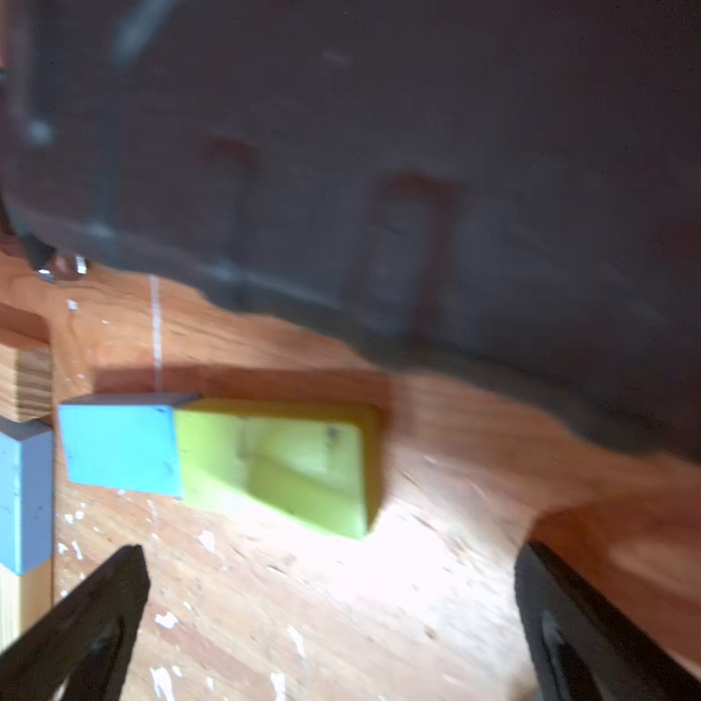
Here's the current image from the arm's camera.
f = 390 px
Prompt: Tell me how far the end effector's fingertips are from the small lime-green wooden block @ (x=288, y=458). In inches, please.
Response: About 1 inch.

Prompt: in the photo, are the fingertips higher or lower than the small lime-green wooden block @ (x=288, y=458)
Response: In the photo, the fingertips appear lower than the small lime-green wooden block @ (x=288, y=458).

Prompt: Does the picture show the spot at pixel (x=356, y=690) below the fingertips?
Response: Yes.

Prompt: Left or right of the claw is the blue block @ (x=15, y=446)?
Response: Hmm, left.

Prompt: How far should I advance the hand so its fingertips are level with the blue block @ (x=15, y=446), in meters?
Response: Something like 0.06 meters.

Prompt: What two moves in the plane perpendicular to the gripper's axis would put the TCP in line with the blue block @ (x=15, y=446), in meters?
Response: Shift 0.13 meters left and 0.02 meters down.

